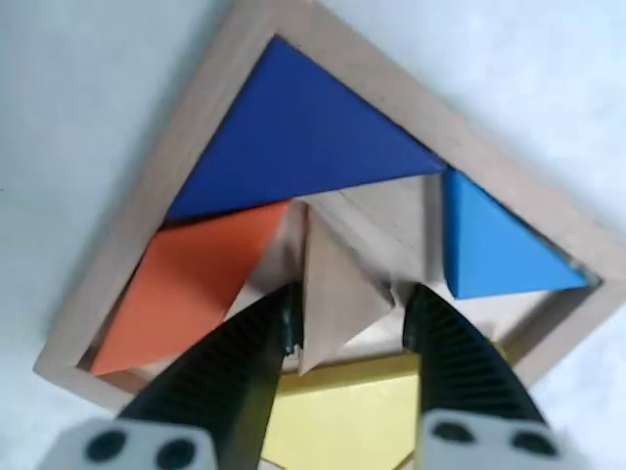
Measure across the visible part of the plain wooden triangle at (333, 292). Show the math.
True span ≈ 2.4 cm
Opposite edges: (303, 291), (388, 296)
Span in the image = √((388 − 303)² + (296 − 291)²) = 85 px
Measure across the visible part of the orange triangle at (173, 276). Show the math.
True span ≈ 2.6 cm
Opposite edges: (142, 257), (227, 310)
Span in the image = √((227 − 142)² + (310 − 257)²) = 100 px
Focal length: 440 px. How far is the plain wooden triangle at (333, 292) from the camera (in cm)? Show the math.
Depth = focal length × true span / span in the image = 440 × 2.4 / 85 = 12.4 cm
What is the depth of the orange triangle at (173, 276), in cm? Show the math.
Depth = focal length × true span / span in the image = 440 × 2.6 / 100 = 11.4 cm
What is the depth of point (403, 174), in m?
0.11
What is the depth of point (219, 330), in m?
0.11
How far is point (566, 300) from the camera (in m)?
0.12
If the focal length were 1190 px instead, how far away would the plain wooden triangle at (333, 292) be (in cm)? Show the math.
Depth = focal length × true span / span in the image = 1190 × 2.4 / 85 = 33.6 cm
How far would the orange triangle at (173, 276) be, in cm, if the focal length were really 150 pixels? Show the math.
Depth = focal length × true span / span in the image = 150 × 2.6 / 100 = 3.9 cm
